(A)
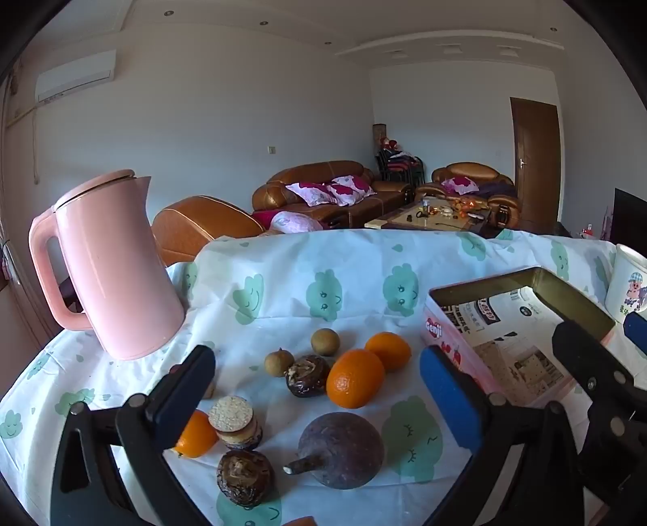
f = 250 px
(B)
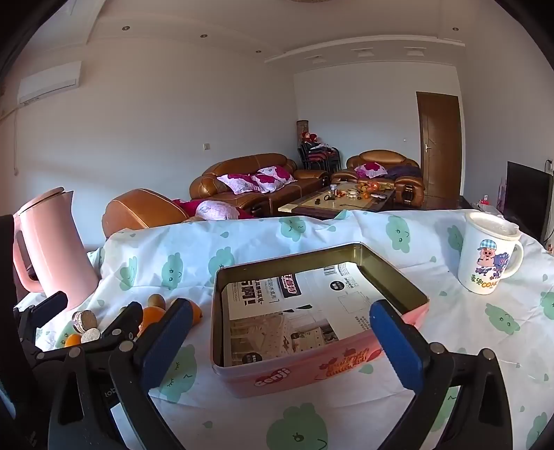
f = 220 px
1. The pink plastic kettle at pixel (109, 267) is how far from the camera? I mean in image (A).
0.7 feet.
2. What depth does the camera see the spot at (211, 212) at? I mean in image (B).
4.5 feet.
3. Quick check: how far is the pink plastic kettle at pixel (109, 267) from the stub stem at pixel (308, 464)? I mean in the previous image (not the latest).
0.9 feet.
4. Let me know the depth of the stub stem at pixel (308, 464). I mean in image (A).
0.3 feet.
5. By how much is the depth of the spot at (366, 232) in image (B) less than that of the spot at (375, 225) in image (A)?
4.5 feet.
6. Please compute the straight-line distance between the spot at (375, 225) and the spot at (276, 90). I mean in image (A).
7.3 feet.
